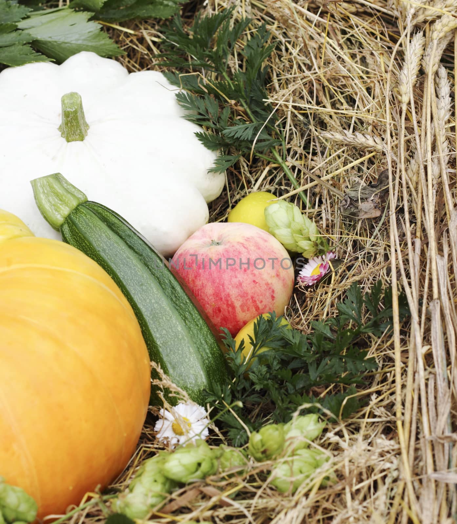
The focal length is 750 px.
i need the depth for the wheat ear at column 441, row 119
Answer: 48.6cm, roughly.
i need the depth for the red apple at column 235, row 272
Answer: 48.6cm, roughly.
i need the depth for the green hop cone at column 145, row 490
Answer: 35.9cm, roughly.
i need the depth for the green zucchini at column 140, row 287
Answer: 46.1cm, roughly.
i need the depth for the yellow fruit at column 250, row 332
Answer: 46.5cm, roughly.
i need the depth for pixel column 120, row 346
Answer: 40.0cm, roughly.
